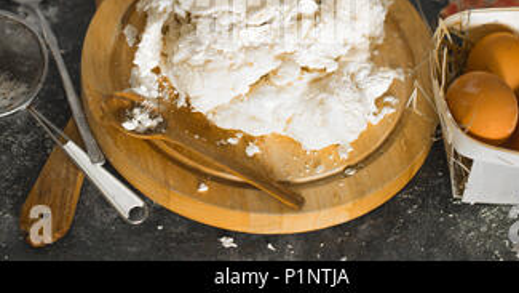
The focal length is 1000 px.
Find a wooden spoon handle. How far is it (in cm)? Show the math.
Location: (233, 167)
Endpoints: (166, 130), (302, 204)
Size in the image = √((302 - 166)² + (204 - 130)²) = 155 px
Physical size ≈ 11.2 cm
Depth = focal length × physical size / size in the image = 1000 × 11.2 / 155 = 72.3 cm
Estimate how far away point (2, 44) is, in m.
0.806
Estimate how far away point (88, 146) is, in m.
0.766
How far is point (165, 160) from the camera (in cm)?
74.4
